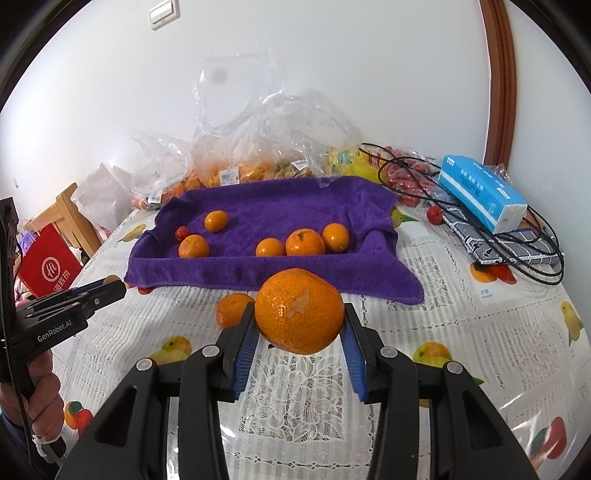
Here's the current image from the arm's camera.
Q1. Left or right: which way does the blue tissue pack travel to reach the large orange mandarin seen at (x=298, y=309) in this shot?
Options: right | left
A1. left

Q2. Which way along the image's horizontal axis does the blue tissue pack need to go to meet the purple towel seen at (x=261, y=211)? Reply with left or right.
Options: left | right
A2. left

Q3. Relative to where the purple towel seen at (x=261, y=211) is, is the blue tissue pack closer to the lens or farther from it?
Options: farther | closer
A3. closer

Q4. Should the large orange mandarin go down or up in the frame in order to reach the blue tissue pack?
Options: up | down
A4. up

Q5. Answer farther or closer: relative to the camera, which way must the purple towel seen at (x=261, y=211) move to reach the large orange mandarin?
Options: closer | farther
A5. closer

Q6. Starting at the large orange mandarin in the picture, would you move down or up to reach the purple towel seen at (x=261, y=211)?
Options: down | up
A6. up

